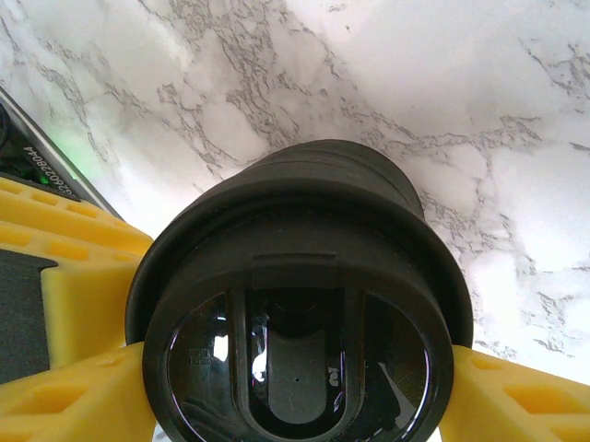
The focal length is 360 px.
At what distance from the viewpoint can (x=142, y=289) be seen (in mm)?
89

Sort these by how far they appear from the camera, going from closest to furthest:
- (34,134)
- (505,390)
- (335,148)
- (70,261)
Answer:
(505,390)
(70,261)
(335,148)
(34,134)

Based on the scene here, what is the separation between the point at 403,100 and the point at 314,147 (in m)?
0.04

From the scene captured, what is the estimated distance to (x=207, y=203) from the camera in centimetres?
8.1

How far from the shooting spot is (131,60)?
0.19 metres

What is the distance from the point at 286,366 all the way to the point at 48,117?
0.754 feet

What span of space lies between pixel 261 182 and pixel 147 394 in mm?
56

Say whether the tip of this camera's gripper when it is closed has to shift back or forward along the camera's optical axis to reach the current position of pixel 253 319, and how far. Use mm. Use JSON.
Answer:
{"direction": "back", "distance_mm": 17}

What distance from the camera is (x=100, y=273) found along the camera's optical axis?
0.09 meters

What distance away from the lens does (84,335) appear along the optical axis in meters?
0.09

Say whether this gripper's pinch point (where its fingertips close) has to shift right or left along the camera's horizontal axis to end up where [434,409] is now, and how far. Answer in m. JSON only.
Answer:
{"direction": "right", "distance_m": 0.031}

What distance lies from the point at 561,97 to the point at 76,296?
0.17 meters

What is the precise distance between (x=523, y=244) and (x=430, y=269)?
0.10 m

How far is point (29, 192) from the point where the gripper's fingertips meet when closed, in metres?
0.11

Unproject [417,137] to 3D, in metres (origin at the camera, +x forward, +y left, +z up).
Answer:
(0.158, -0.054, 0.038)

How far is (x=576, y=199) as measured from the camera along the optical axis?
5.74 inches

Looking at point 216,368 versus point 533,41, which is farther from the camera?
point 533,41

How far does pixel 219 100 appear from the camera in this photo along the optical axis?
7.19 inches

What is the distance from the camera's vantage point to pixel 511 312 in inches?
6.58

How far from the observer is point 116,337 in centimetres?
9.8

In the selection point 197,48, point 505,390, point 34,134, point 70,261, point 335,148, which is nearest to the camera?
point 505,390

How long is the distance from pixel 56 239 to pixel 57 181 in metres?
0.17

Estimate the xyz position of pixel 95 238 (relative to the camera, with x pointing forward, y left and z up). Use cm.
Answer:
(12.5, 6.9, -0.5)

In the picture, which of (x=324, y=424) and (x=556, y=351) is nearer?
(x=324, y=424)

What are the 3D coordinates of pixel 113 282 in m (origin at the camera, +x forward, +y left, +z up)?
(0.093, 0.047, -0.015)

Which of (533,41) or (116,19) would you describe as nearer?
(533,41)

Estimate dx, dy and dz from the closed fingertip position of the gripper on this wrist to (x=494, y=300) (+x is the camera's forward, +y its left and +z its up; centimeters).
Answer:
(7.5, -9.2, 0.0)
